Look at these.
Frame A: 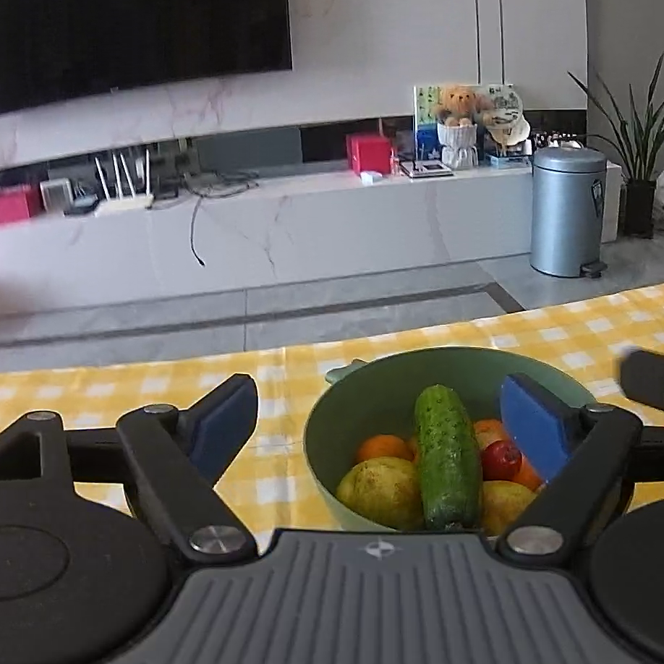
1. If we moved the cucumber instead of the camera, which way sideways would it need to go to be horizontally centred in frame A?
left
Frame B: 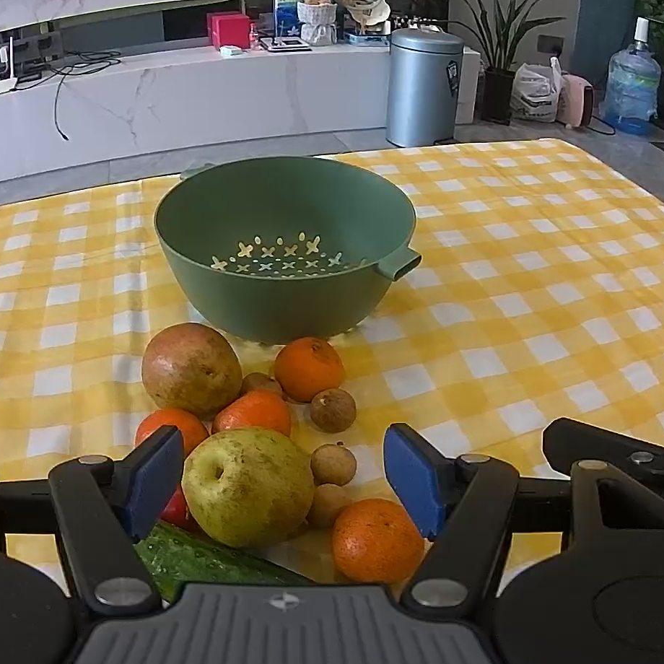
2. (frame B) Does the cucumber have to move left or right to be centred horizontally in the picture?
right
